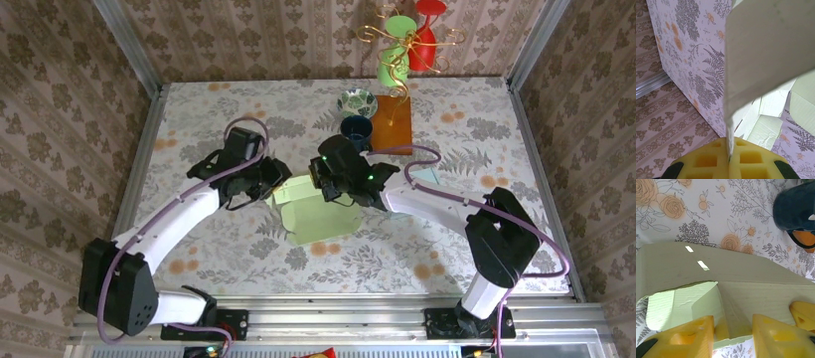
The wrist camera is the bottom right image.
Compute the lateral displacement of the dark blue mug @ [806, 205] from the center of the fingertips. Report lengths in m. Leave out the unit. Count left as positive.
-0.122
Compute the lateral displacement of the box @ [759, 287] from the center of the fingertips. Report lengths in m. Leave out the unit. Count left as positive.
-0.022
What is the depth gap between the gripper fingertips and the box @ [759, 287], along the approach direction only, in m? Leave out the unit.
0.035
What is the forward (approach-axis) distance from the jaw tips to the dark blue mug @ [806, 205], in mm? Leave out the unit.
191
